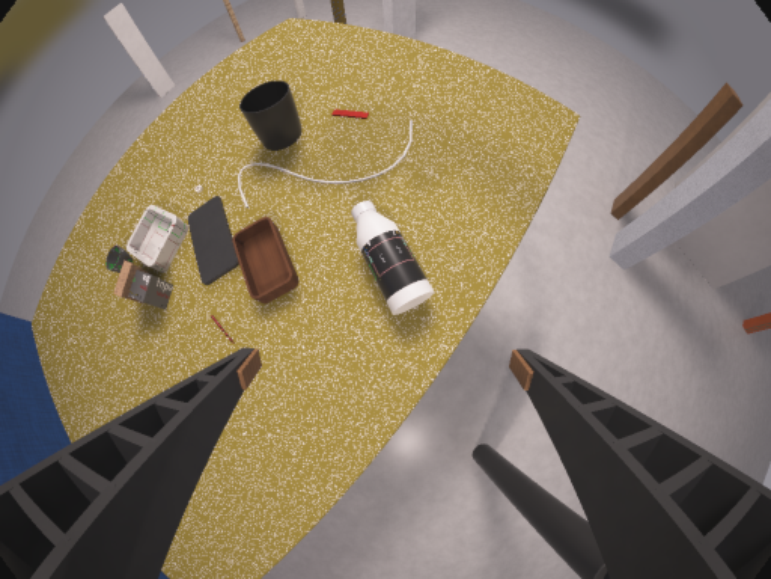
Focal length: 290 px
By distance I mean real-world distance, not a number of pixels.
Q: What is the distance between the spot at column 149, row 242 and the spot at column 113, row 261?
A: About 9.1 cm
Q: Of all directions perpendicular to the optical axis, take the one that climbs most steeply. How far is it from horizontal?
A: About 15 deg
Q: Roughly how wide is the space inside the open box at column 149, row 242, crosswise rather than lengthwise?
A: About 7.5 cm
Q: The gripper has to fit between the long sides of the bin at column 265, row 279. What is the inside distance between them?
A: About 5.5 cm
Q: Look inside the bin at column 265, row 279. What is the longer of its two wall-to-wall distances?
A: About 9.8 cm
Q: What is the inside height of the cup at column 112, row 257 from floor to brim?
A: About 4.0 cm
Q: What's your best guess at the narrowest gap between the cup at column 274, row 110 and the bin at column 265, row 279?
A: About 14.5 cm
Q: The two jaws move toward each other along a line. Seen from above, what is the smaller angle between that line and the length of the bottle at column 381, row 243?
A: About 63 deg
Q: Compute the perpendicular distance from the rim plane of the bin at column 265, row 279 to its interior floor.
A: About 2.4 cm
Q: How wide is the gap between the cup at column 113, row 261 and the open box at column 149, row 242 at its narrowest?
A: About 0.9 cm
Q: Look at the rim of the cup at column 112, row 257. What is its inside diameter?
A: About 4.5 cm
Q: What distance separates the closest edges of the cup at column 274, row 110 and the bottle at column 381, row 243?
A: About 19.3 cm
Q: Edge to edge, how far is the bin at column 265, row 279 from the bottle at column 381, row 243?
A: About 8.6 cm
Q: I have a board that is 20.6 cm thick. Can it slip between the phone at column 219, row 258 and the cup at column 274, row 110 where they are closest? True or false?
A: False
